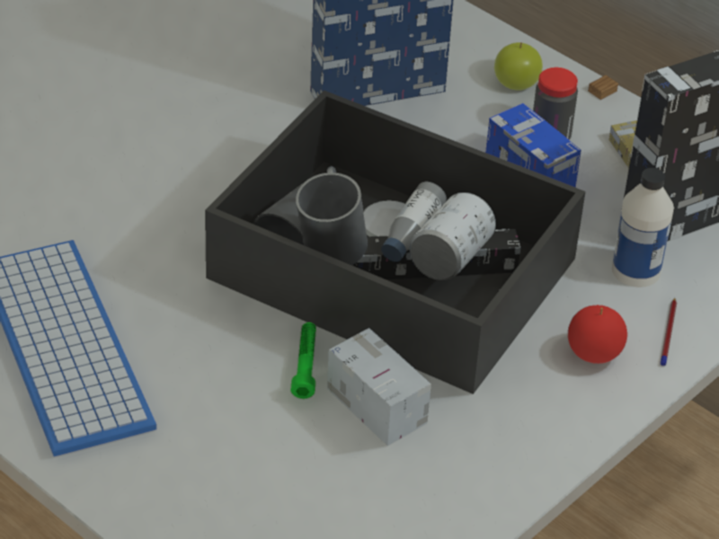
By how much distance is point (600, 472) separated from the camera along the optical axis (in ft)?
8.031

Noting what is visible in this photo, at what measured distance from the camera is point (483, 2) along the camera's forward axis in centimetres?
329.2

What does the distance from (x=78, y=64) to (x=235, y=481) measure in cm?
85.7

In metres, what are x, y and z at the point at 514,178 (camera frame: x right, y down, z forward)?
(0.207, -0.122, 2.667)

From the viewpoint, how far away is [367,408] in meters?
2.447

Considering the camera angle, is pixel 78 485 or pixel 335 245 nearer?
pixel 78 485

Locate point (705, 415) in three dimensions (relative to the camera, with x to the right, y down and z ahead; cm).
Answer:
(58.5, 24.7, 338.8)

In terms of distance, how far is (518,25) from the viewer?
10.697 feet

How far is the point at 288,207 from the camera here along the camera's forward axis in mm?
2632

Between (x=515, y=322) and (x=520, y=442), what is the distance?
7.04 inches

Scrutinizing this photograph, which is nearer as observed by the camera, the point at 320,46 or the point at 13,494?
the point at 320,46

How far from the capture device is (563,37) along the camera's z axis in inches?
126.00

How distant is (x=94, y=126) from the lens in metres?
2.878

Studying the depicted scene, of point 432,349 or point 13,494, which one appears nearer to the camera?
point 432,349

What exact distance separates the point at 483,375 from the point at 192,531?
17.16 inches

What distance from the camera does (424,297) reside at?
246.7cm

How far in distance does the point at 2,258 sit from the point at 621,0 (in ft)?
3.452

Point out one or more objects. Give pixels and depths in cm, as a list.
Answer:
- keyboard [68,350]: 252.3 cm
- block [603,87]: 296.8 cm
